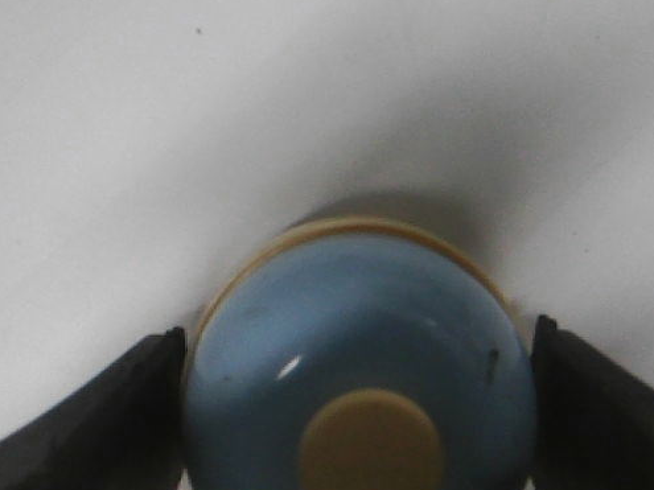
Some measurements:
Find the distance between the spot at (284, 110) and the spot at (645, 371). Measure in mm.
97
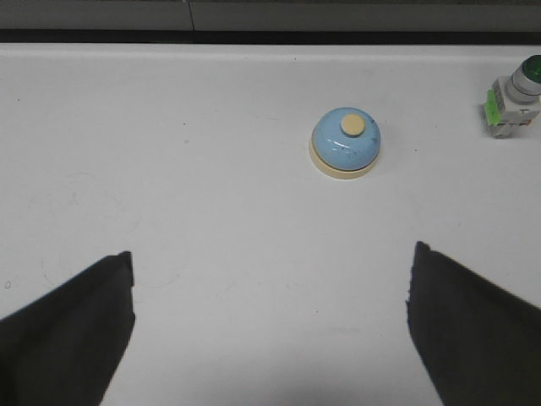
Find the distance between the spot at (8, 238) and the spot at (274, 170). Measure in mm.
228
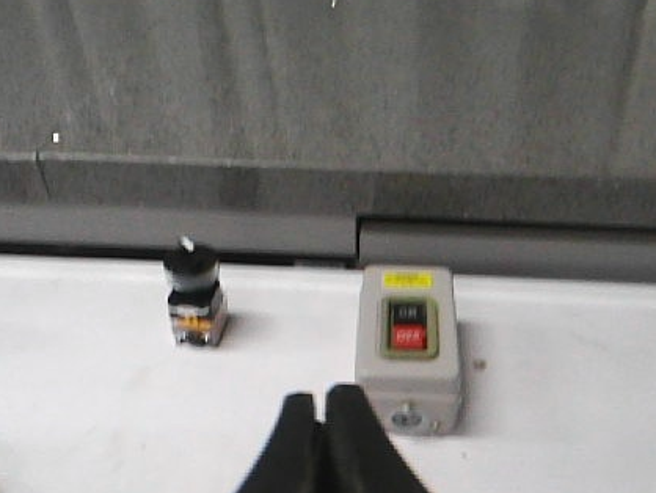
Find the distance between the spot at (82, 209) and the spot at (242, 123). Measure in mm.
134
